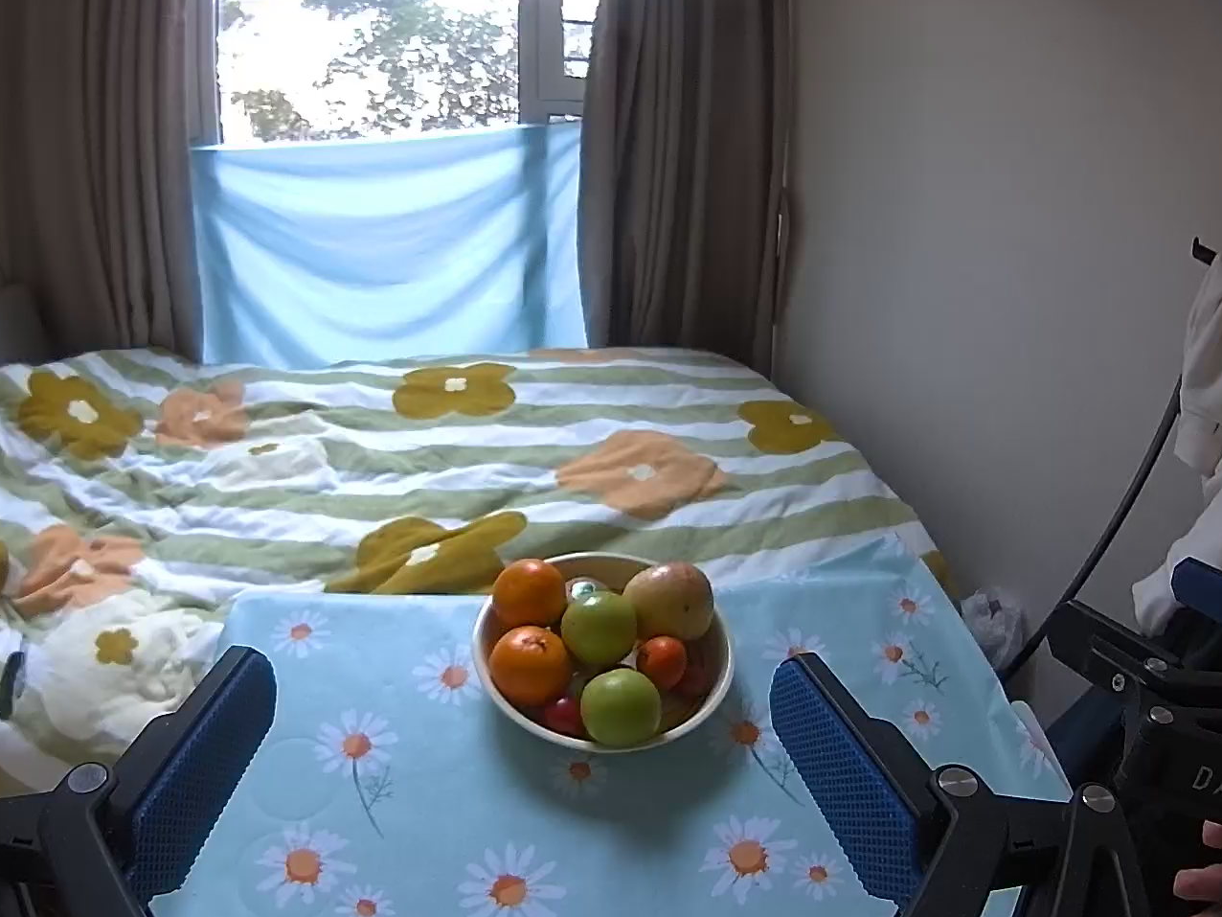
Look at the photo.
**Does the width of the large yellow-red fruit exceed 3 centimetres?
A) No
B) Yes**
B) Yes

**From where the camera stands, is the flowered quilt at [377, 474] or the cream bowl closer?
A) the flowered quilt
B) the cream bowl**
B) the cream bowl

**In this picture, how far from the camera is the large yellow-red fruit?
A) 27.5 centimetres
B) 41.4 centimetres
C) 93.8 centimetres
D) 62.3 centimetres**
B) 41.4 centimetres

